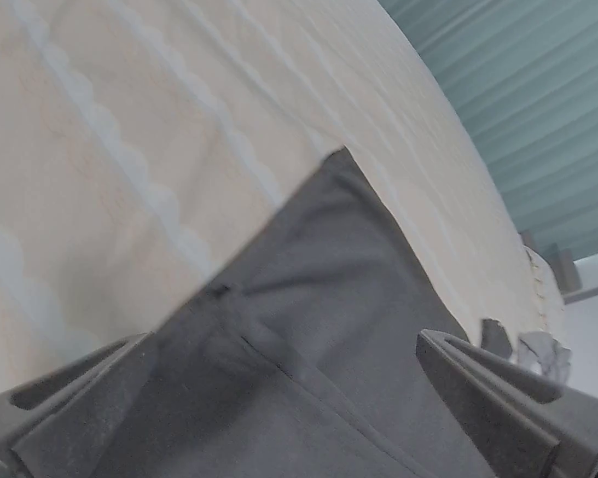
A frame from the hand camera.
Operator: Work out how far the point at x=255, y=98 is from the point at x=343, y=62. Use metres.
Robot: Approx. 0.240 metres
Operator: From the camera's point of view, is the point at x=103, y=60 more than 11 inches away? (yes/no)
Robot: No
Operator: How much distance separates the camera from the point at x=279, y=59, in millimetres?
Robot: Approx. 267 millimetres
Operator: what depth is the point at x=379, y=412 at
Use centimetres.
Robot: Approx. 20.5 centimetres
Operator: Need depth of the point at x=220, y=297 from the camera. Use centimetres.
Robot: Approx. 14.9 centimetres
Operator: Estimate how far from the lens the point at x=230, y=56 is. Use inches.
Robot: Approx. 8.4 inches
